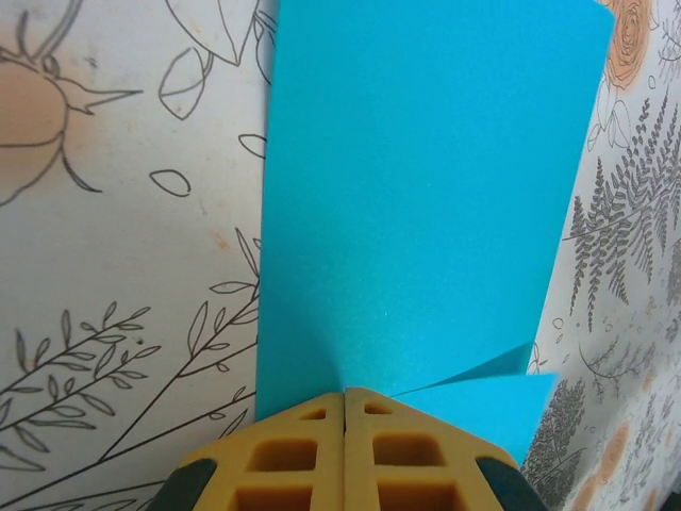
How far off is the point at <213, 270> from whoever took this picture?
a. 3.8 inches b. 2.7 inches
b. 2.7 inches

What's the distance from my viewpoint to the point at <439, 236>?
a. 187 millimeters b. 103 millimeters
b. 103 millimeters

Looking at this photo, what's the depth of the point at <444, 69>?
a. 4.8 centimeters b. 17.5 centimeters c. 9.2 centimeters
c. 9.2 centimeters

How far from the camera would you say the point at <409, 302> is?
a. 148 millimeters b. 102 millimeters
b. 102 millimeters

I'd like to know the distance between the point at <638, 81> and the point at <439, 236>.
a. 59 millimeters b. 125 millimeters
b. 125 millimeters

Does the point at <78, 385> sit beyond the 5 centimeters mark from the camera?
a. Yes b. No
a. Yes

